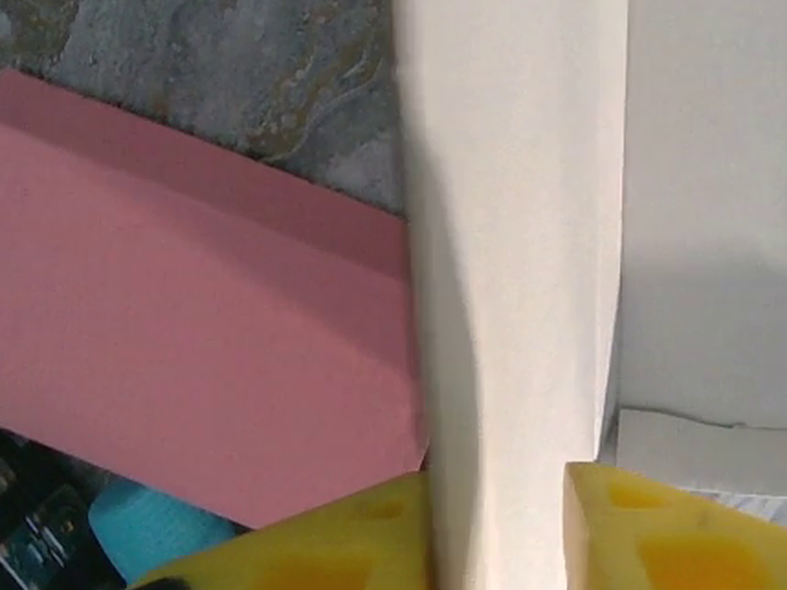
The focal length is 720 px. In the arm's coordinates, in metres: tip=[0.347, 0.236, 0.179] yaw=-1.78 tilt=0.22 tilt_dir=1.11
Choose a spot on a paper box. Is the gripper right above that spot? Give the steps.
Paper box: at (162, 306)
Where the gripper would land: (509, 504)
Gap right in the picture ≈ -0.151 m
Gap up in the picture ≈ -0.049 m (measured in the arm's xy plane; from this camera angle, the point appears above the landing spot)
Picture right, in the arm's axes = (cos(yaw), sin(yaw)) = (cos(-1.78), sin(-1.78)) = (-0.208, -0.978)
Picture up, in the arm's axes = (-sin(yaw), cos(yaw)) = (0.978, -0.208)
Move = gap right × picture right + gap up × picture up = -0.151 × (-0.208, -0.978) + (-0.049) × (0.978, -0.208) = (-0.017, 0.158) m
Target = tip + move = (0.347, 0.236) + (-0.017, 0.158) = (0.330, 0.394) m
Distance to move = √((-0.017)² + 0.158²) = 0.159 m
Lined up (within 0.02 m)? 0.159 ≥ 0.02, so no
